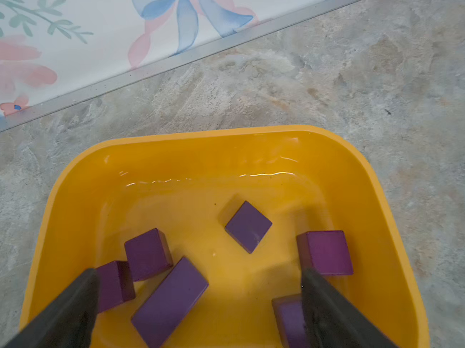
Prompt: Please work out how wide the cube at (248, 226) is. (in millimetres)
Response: about 30 mm

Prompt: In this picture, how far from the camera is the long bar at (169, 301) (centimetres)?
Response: about 18.5 cm

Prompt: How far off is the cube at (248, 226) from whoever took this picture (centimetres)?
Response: about 20.8 cm

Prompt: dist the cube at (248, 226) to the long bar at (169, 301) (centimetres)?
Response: about 8.3 cm

